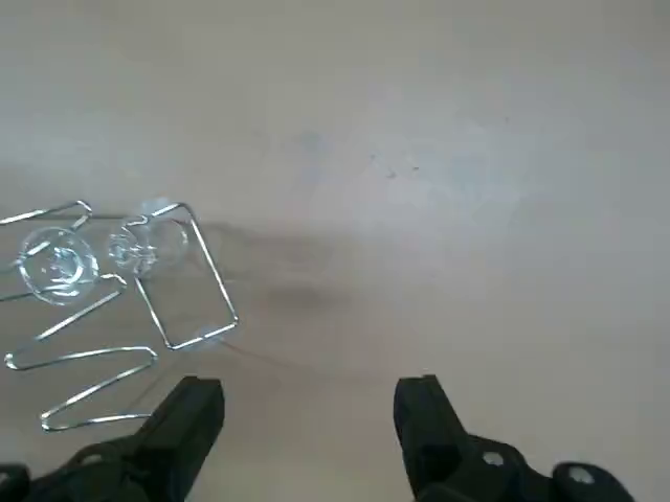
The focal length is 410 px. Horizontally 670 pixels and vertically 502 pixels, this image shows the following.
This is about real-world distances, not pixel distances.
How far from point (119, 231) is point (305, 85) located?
0.344 meters

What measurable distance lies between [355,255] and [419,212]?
110 mm

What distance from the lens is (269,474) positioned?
25.20 inches

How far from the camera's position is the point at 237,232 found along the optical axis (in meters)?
0.591

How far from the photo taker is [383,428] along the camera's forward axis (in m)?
0.625

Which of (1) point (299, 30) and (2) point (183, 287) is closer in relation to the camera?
(1) point (299, 30)

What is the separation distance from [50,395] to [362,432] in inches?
19.40

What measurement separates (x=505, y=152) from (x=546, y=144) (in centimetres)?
5.8

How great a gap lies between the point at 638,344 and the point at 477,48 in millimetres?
489

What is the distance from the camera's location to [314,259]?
59.3 cm

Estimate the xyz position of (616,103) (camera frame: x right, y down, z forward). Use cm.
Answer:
(38.1, -20.9, 55.0)

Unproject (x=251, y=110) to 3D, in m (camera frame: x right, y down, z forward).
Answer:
(-0.122, -0.204, 0.568)

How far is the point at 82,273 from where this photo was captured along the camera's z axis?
605 millimetres

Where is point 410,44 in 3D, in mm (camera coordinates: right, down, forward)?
(99, -289, 551)

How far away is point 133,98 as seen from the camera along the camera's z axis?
1.870ft

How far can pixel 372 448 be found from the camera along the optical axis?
63.0 centimetres

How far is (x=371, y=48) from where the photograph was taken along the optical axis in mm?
553

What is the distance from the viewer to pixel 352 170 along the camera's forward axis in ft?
1.887

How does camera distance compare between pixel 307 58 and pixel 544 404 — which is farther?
pixel 544 404

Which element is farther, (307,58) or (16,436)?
(16,436)

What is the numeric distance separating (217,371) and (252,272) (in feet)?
0.543
